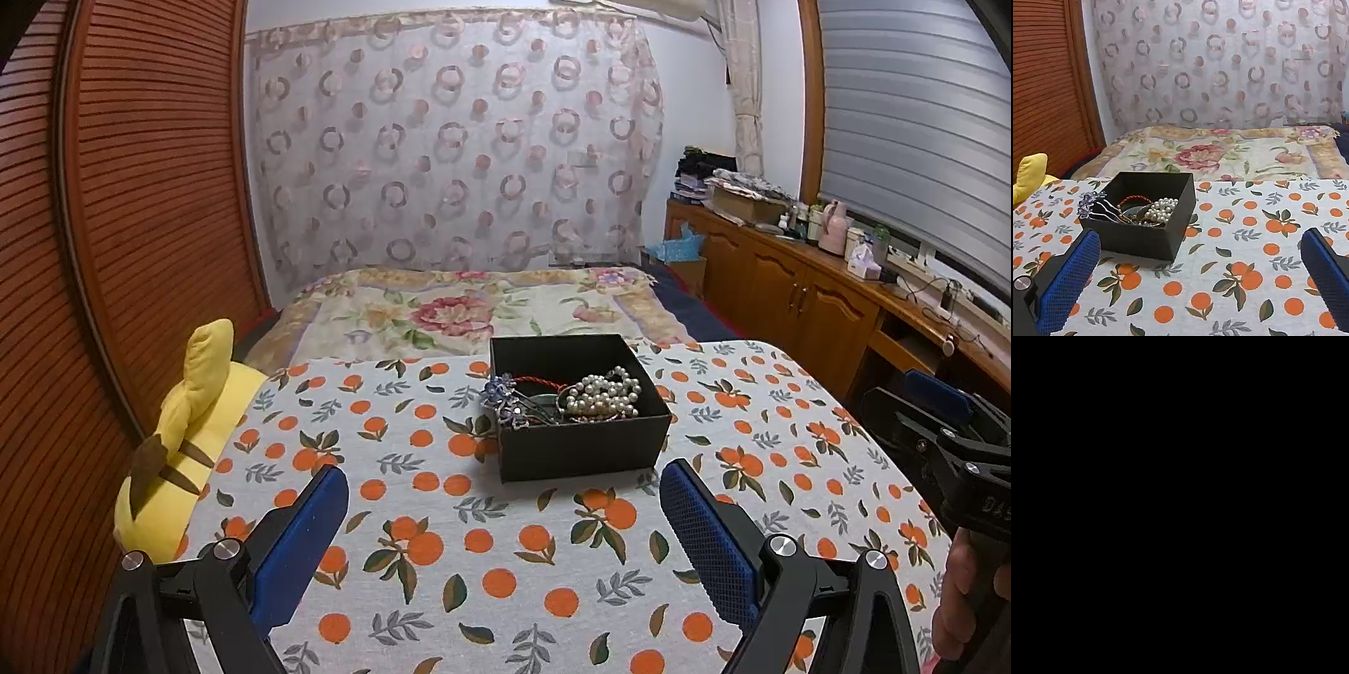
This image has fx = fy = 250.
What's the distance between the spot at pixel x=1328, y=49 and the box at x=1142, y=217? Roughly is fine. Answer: 2.1 metres
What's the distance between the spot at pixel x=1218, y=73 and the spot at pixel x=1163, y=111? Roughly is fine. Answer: 0.6 metres
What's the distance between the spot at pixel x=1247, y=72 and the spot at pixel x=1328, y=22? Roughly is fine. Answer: 0.9 metres
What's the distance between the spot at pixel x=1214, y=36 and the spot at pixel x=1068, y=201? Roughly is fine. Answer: 1.9 metres
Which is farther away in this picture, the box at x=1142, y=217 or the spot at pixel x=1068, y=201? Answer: the spot at pixel x=1068, y=201
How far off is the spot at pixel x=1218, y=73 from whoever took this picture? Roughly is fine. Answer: 2.0 metres
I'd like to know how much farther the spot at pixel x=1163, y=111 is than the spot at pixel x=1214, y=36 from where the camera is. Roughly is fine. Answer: 0.4 metres
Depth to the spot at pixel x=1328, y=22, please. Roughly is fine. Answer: 1.5 metres
